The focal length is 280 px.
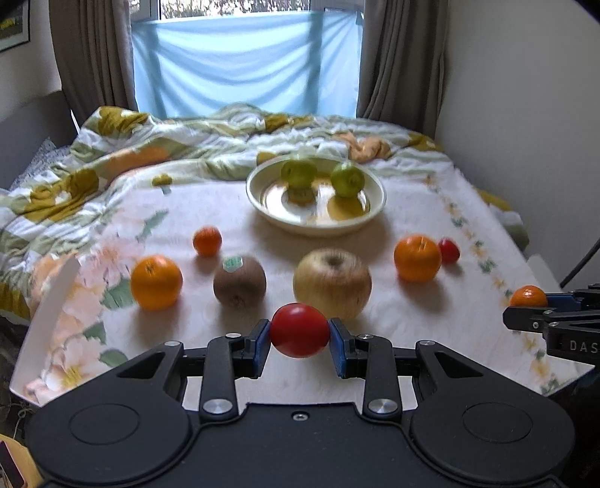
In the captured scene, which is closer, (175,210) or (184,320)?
(184,320)

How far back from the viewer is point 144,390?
0.202 ft

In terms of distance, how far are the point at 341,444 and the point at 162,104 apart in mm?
1796

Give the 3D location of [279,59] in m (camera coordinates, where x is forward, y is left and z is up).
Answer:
(1.230, 0.110, 1.103)

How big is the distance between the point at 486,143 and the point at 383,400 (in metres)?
1.236

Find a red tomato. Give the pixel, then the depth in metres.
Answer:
[300,329], 0.133 metres

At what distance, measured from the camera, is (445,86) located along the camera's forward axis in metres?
1.077

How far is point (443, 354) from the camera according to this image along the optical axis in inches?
3.41

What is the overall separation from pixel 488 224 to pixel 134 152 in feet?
3.375

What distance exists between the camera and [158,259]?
25.8 centimetres

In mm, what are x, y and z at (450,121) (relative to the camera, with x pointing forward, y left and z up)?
(1118, -748, 698)

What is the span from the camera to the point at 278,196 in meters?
0.407

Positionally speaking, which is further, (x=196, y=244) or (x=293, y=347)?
(x=196, y=244)

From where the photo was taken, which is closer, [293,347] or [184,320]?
[293,347]

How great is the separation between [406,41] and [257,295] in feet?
4.913

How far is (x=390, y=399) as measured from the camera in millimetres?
63

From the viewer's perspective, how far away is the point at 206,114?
140.1cm

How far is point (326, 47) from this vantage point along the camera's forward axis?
1.193m
